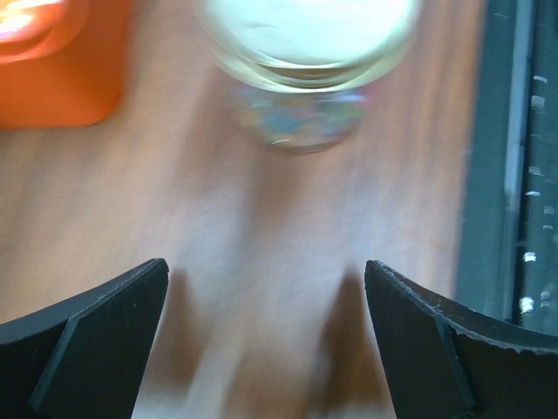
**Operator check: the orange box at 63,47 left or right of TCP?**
It's left for the orange box at 63,47.

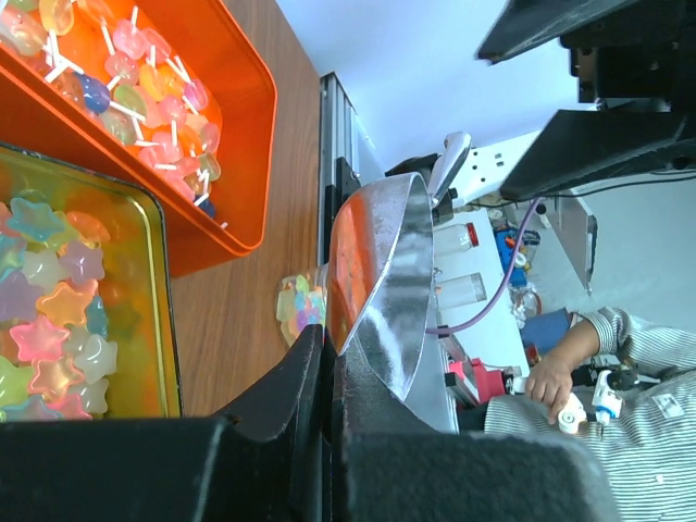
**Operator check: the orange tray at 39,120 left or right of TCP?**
It's left for the orange tray at 39,120.

